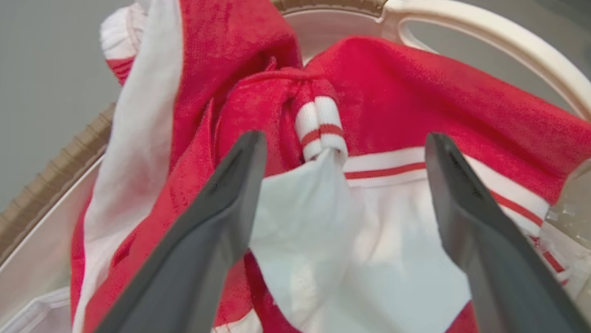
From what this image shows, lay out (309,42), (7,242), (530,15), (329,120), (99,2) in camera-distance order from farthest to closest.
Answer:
(99,2)
(530,15)
(309,42)
(7,242)
(329,120)

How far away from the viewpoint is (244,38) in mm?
162

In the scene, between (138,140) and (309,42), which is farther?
(309,42)

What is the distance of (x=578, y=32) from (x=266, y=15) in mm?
348

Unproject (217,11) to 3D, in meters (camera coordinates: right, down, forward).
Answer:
(-0.030, -0.060, 0.155)

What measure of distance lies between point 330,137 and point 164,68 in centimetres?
6.8

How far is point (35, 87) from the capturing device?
393 mm

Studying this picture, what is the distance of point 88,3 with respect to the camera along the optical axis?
1.363ft

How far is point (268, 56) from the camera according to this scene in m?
0.176

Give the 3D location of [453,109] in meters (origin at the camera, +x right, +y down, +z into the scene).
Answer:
(0.073, -0.026, 0.177)

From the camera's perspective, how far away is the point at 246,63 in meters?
0.169

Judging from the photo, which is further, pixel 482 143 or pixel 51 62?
pixel 51 62

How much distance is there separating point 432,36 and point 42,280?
241mm

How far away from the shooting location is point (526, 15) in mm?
365

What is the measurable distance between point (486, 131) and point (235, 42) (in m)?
0.116

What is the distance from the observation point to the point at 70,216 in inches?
8.38

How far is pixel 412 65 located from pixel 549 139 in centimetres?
6.8

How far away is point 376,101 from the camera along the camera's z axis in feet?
0.638

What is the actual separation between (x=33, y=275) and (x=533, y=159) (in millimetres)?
247

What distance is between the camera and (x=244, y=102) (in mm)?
163

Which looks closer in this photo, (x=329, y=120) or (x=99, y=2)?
(x=329, y=120)

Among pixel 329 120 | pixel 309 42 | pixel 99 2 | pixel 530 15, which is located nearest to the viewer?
pixel 329 120

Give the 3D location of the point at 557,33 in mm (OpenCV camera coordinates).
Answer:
(255, -130, 356)
